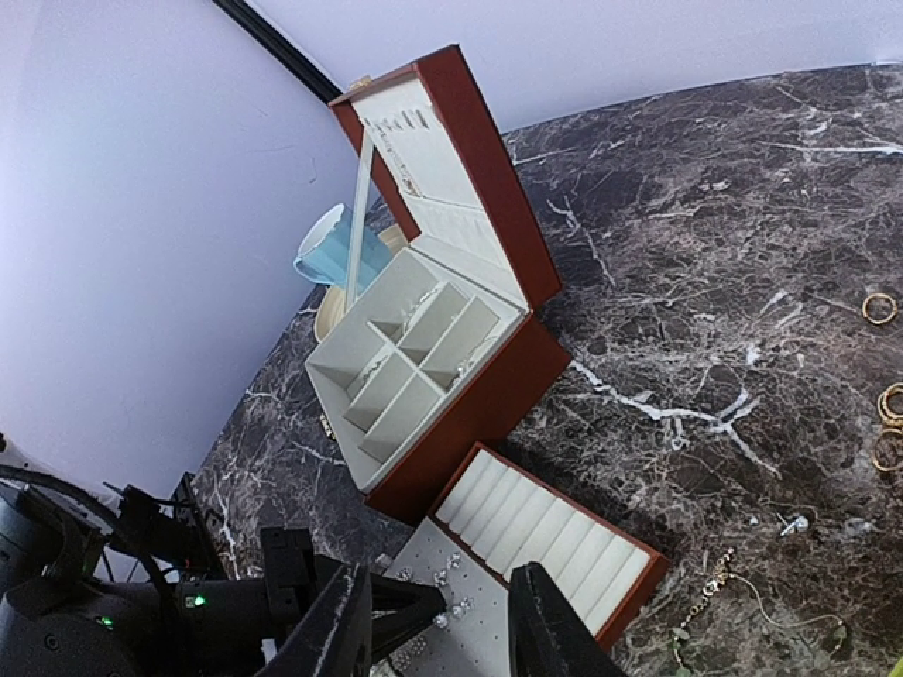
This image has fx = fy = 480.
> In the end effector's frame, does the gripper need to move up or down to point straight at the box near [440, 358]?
Go down.
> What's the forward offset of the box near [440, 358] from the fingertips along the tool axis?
Close to 11.6 inches.
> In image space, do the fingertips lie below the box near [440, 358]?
Yes.
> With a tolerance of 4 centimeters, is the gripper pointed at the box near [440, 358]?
no
